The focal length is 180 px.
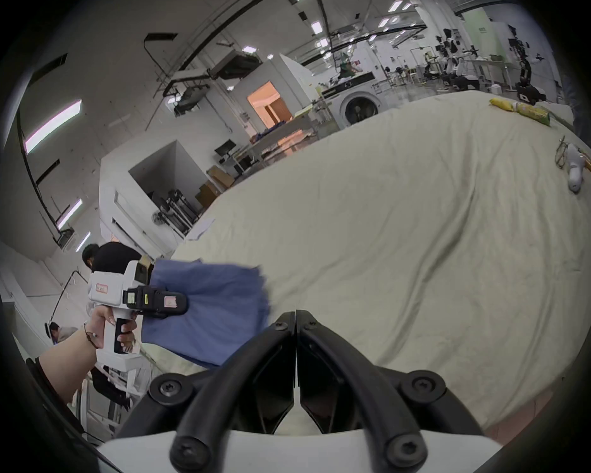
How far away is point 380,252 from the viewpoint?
0.245 m

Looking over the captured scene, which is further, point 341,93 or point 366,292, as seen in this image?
point 341,93

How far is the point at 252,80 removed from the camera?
4.815m

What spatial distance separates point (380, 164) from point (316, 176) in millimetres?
210

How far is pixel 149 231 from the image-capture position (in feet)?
12.702

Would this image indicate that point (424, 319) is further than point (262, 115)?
No

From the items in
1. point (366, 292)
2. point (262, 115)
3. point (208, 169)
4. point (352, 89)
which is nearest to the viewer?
point (366, 292)

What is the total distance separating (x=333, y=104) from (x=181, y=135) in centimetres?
520.4

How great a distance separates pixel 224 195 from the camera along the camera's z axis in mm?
1221

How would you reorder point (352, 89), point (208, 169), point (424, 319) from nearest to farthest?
point (424, 319)
point (352, 89)
point (208, 169)

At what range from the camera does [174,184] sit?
5.373 m

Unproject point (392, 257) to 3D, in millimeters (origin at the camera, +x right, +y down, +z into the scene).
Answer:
(136, 30, 228)

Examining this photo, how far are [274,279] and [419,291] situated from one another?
9.61 inches

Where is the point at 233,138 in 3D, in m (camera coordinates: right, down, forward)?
(-2.344, -3.709, 5.918)

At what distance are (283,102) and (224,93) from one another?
2.281 metres

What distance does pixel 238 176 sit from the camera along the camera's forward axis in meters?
5.908

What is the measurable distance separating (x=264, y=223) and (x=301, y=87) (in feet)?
22.198

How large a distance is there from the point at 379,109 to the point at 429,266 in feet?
6.345

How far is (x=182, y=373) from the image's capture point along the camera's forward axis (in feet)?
0.925

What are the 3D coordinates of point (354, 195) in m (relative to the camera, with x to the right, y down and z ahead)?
(0.128, -0.089, 0.369)

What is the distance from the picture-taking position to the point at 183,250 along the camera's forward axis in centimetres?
84.0

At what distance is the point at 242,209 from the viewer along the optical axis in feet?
2.382

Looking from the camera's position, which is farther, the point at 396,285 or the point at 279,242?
the point at 279,242
